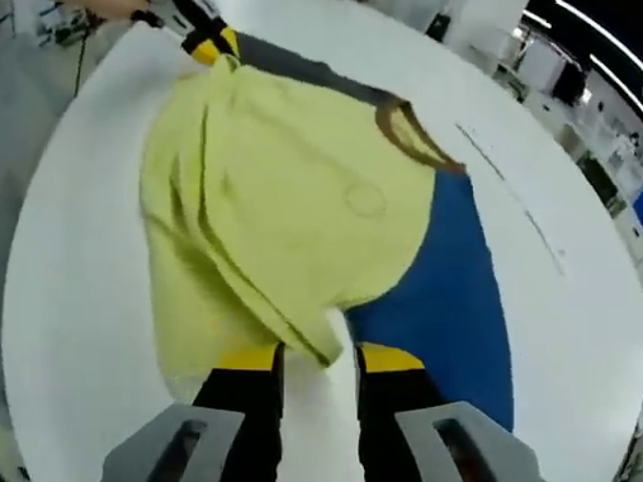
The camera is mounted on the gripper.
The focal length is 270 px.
### Length of the straight line joining the spot at (496, 400) and the spot at (353, 86)? Use inches. Leave out the unit.
15.4

### Roughly how far is the spot at (330, 216) from the spot at (346, 272) in the actual scene? Use inches. Leave out the unit.
1.8

### what is distance of the spot at (505, 128) to the camera
Use inches. Leave out the unit.
17.1

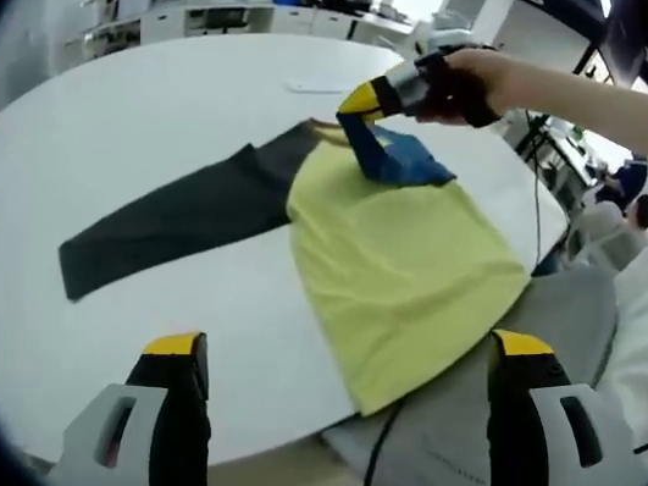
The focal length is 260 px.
### Length of the straight line joining the spot at (250, 147) and the spot at (299, 126)? Use inches. Leave out the unit.
4.3

### Roughly how far is the spot at (344, 413) from the spot at (233, 277) in the actual scene? Use inches. Leave out the unit.
6.9

### what is distance of the spot at (344, 413) to the camera
Use inches. Leave out the unit.
8.2

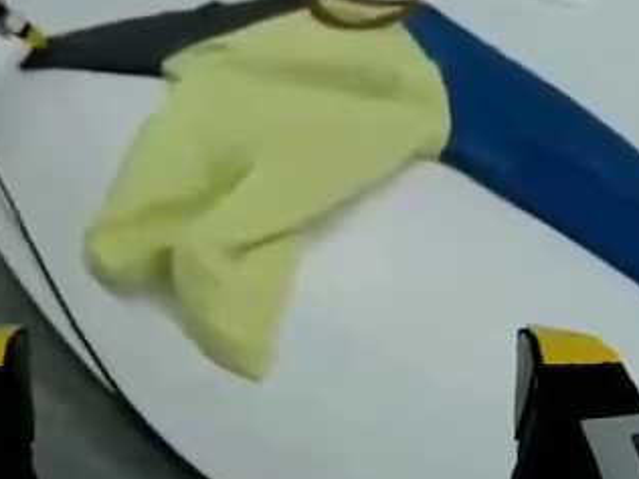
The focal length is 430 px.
### Length of the straight line joining the spot at (213, 81) and the spot at (625, 134)? Use inches. Leave out the unit.
15.2

### Roughly how far is the spot at (613, 279) from the spot at (549, 261) in the actual scene? Use inches. Leave out the unit.
2.1

### what is distance of the spot at (213, 81) to the camera
Use inches. Leave out the unit.
14.8

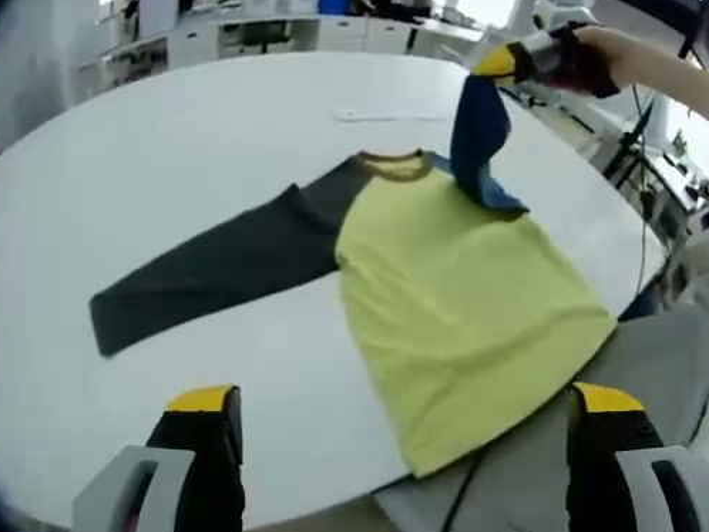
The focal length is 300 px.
### Length of the straight line joining the spot at (311, 107) and the spot at (501, 118)? Use inches. Leave out the unit.
17.2

### Roughly how far is the spot at (605, 356) from the spot at (553, 63) in the actual scene? Use inches. Leave out the unit.
15.3

### what is distance of the spot at (553, 63) to the camera
Use inches. Leave out the unit.
8.5

